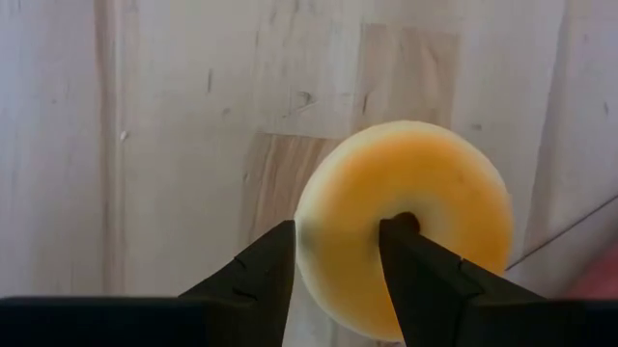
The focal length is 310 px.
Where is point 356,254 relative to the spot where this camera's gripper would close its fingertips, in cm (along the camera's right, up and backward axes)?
(0.6, -0.9, -0.2)

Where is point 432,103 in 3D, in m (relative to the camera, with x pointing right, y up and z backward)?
(0.050, 0.030, -0.128)

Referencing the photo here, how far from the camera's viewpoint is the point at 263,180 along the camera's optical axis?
0.127 metres

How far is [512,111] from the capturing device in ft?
0.433

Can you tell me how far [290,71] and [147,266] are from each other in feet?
0.323

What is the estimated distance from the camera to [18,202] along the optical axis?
0.121m

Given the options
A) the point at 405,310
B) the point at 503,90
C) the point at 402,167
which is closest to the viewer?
the point at 405,310

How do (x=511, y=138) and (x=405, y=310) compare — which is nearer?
(x=405, y=310)

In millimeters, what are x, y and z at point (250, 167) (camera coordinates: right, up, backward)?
(-24, 4, -126)

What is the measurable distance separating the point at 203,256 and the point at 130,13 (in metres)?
0.097

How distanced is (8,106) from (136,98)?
47mm

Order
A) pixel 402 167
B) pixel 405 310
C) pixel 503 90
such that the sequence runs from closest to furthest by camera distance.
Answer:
pixel 405 310, pixel 402 167, pixel 503 90

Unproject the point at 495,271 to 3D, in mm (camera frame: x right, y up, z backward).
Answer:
(70, -36, -118)

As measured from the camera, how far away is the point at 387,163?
0.110m

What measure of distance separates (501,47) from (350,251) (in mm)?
104

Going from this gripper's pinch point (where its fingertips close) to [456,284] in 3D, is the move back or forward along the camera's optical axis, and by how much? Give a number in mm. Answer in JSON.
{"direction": "back", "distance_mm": 47}

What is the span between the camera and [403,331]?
0.088 m

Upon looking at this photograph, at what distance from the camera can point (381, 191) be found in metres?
0.110

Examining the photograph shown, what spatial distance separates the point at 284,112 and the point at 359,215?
50mm

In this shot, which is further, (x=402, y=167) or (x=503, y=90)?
(x=503, y=90)

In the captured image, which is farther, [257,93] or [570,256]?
[570,256]

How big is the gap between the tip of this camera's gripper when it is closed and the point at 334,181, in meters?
0.017

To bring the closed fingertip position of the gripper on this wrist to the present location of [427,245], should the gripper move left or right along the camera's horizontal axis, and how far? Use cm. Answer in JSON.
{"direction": "right", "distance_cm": 2.1}

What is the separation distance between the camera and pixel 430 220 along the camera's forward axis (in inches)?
4.48

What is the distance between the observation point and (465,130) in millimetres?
131

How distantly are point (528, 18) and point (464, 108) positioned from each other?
0.045 m

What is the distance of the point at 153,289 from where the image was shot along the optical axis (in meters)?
0.129
